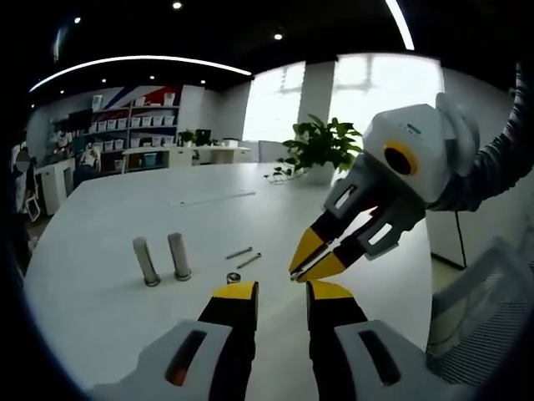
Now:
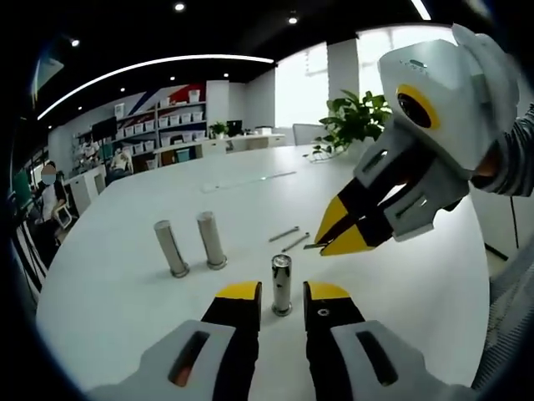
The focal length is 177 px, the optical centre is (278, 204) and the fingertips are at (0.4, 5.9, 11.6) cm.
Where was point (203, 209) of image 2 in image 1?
[170, 224]
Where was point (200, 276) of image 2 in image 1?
[170, 286]
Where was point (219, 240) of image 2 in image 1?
[185, 255]
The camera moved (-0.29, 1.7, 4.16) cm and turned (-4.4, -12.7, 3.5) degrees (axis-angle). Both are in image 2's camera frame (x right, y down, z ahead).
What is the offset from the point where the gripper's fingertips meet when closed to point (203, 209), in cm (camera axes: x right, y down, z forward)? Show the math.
In image 1: (170, 224)
Lens distortion: too large to triangulate
Depth by eye: about 32.6 cm
Right of the camera: about -14.7 cm
Down from the camera: about 0.9 cm
Offset = (right, down, depth) - fingertips = (-14.7, 0.9, 32.6) - (0.4, 5.9, 11.6) = (-15.1, -5.0, 21.0) cm
If I closed now, would that point be between the fingertips? no
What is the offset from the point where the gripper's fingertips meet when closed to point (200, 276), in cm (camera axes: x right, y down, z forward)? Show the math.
In image 1: (170, 286)
Lens distortion: too large to triangulate
Depth by eye: about 17.2 cm
Right of the camera: about -8.6 cm
Down from the camera: about 7.9 cm
Offset = (right, down, depth) - fingertips = (-8.6, 7.9, 17.2) - (0.4, 5.9, 11.6) = (-9.0, 2.0, 5.6) cm
If I closed now, would that point be between the fingertips? no
